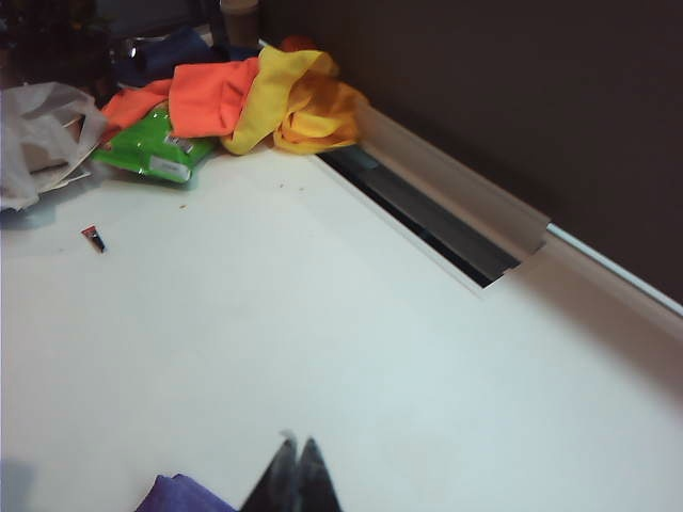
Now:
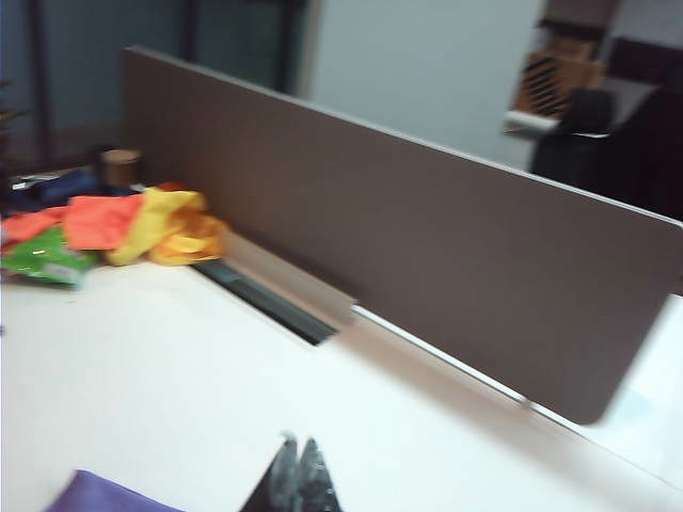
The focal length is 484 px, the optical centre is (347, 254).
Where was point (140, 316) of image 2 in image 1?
[256, 228]
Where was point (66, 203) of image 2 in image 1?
[173, 74]
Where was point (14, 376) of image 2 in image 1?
[110, 309]
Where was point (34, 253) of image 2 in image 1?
[135, 144]
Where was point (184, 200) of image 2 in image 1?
[307, 63]
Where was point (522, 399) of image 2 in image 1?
out of view
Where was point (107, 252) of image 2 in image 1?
[221, 138]
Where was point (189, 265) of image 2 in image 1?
[319, 154]
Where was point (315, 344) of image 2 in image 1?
[484, 284]
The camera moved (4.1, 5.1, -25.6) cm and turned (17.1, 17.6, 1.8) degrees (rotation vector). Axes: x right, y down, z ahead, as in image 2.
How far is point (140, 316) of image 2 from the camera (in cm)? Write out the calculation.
In image 1: (256, 228)
Lens distortion: small
Without the rotation = (256, 228) rotated by (-17.1, -17.6, -1.8) degrees = (81, 388)
Shift in y = 388 - 316 = 72 px
Pixels from centre = 388 - 254 = 134 px
Depth = (focal length * move down - pixels from centre * move ahead) / shift = (484 * 5.1 - 134 * (-25.6)) / 72 = (2468.4 - (-3430.4)) / 72 = 5898.8 / 72 = 81.9 cm
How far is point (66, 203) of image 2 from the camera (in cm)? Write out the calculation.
In image 1: (173, 74)
Lens distortion: small
Without the rotation = (173, 74) rotated by (-17.1, -17.6, -1.8) degrees = (-7, 218)
Shift in x = -7 - 66 = -73 px
Pixels from centre = -7 - 347 = -354 px
Depth = (focal length * move right - pixels from centre * move ahead) / shift = (484 * 4.1 - (-354) * (-25.6)) / (-73) = (1984.4 - 9062.4) / (-73) = -7078 / (-73) = 97.0 cm
